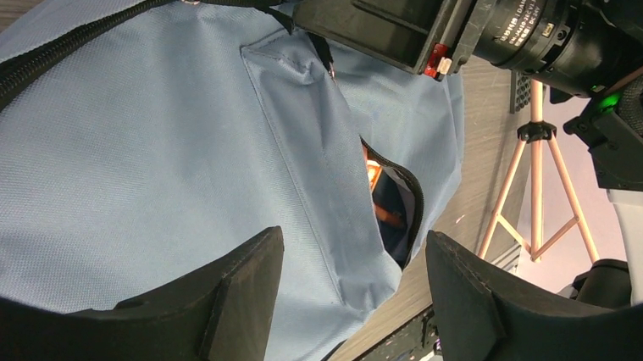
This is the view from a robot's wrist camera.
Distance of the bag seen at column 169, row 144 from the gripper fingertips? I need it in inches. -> 4.8 in.
